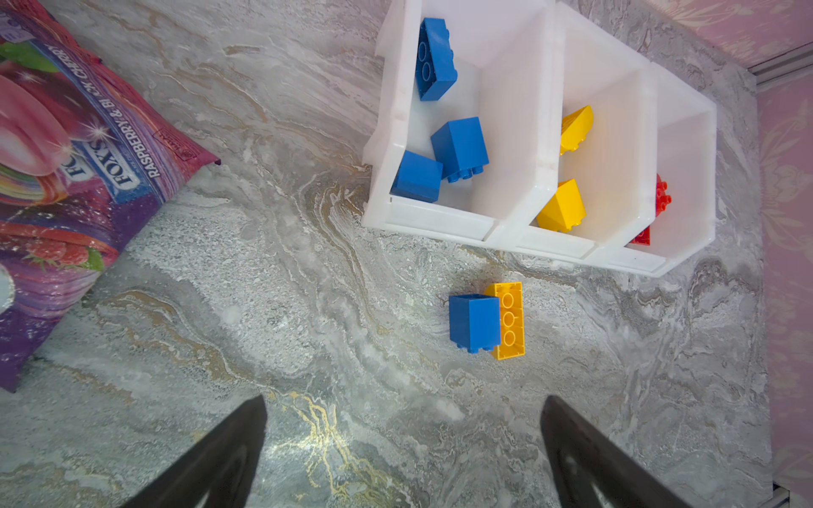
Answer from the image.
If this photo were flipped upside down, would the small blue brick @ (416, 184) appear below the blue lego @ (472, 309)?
yes
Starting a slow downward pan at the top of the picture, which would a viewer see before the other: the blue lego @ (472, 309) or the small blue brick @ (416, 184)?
the small blue brick
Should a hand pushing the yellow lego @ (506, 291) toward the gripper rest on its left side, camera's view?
no
